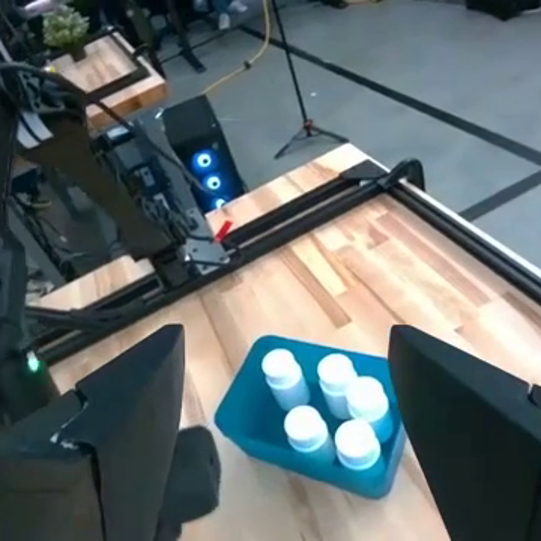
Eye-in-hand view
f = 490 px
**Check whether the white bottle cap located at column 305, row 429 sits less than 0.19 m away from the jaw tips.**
no

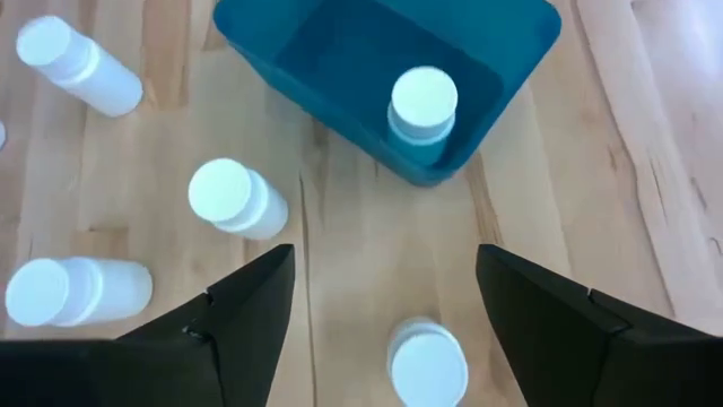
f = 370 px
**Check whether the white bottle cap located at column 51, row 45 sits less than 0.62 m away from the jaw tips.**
yes

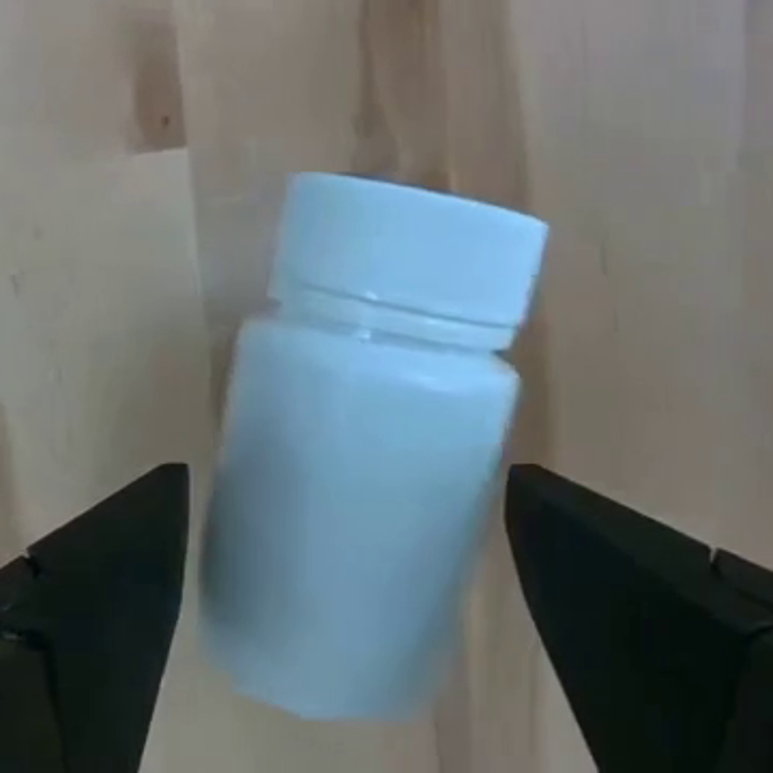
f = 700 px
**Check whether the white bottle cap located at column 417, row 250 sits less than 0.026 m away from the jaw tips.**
no

